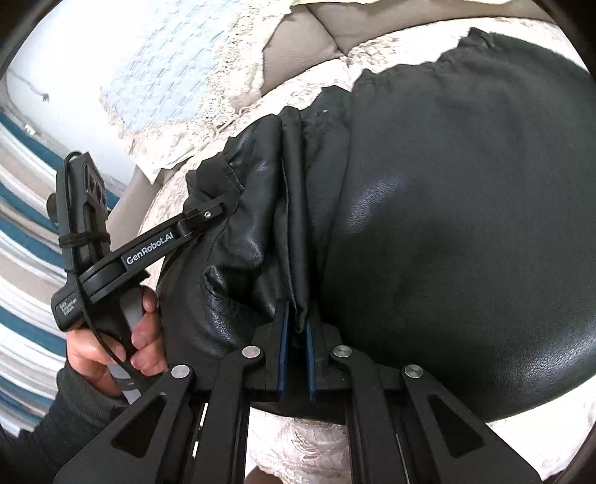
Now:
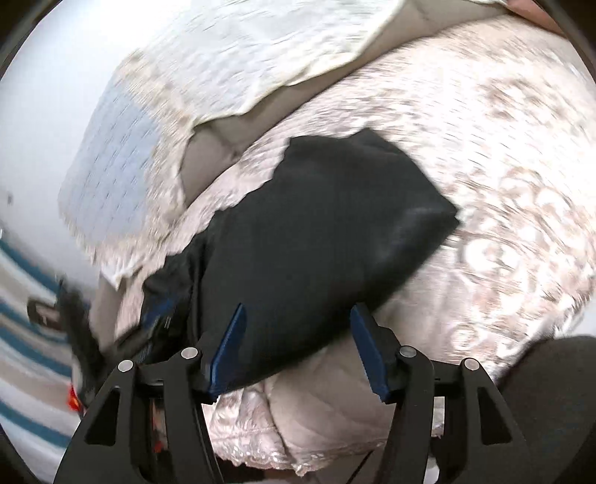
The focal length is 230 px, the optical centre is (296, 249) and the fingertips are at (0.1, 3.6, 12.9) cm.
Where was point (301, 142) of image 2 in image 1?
[492, 37]
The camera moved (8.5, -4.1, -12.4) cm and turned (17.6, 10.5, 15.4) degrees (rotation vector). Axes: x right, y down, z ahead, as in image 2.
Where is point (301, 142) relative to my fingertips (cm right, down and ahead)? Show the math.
In image 1: (492, 37)
Lens distortion: too large to triangulate
Depth ≈ 26.7 cm
Right of the camera ≈ 0.7 cm
Down from the camera ≈ -13.5 cm
From the fingertips = (right, down, depth) - fingertips = (0.7, -13.5, 26.7) - (0.1, 3.6, 12.9) = (0.6, -17.1, 13.8) cm
Would the fingertips close on that exact spot? no
